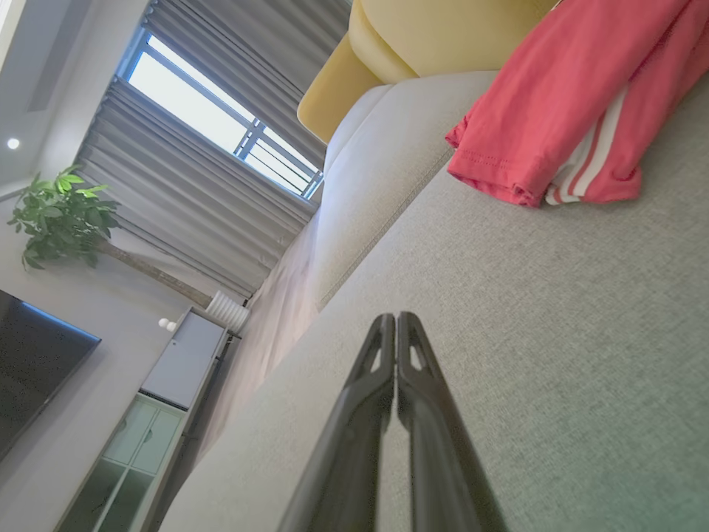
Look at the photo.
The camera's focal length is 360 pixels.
Which is at less depth: the surface at <12, 386> or the curtains at <163, 171>?
the surface at <12, 386>
From this vantage point, how far off is the surface at <43, 309> (feet)? Say it as you would aloud.
nine feet
If I'm looking through this camera, how far away is the small ceiling spotlight at <12, 142> (feet)? Say it as you would aloud.
ten feet
